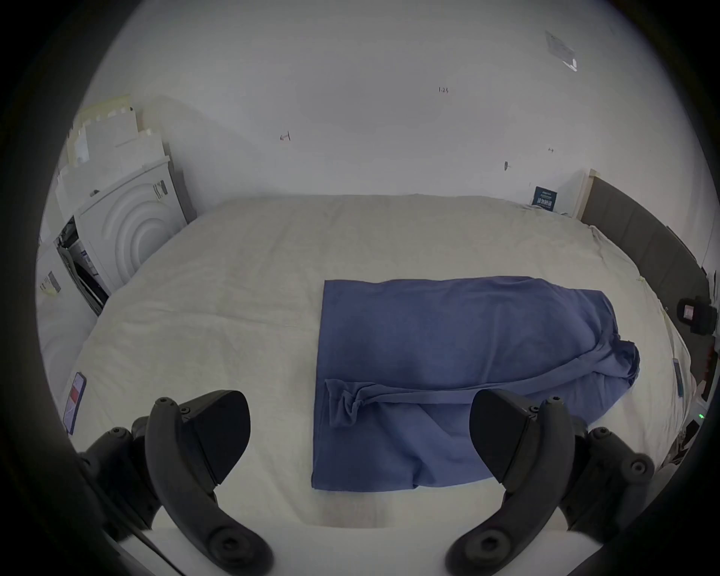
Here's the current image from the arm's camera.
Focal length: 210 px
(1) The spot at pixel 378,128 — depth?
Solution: Depth: 67.5 centimeters.
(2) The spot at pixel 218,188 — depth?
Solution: Depth: 83.2 centimeters.
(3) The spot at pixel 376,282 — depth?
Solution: Depth: 38.3 centimeters.
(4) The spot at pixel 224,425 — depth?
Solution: Depth: 6.0 centimeters.
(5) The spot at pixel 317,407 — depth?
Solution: Depth: 22.4 centimeters.
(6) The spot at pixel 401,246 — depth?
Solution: Depth: 47.8 centimeters.
